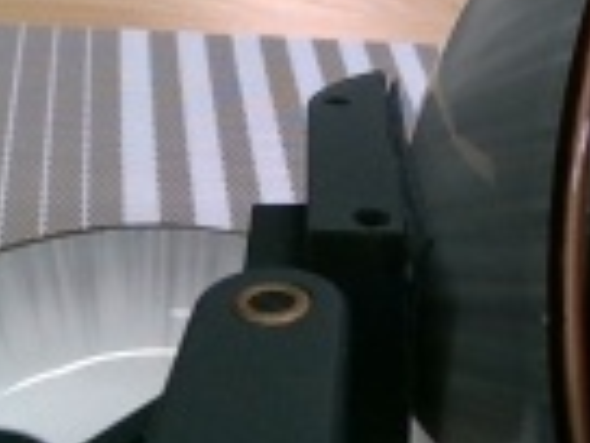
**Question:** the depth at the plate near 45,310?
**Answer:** 25.1 cm

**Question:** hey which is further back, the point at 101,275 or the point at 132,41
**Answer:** the point at 132,41

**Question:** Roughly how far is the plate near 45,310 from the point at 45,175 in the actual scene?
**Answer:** 7.5 cm

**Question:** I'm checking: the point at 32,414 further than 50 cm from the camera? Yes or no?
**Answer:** no

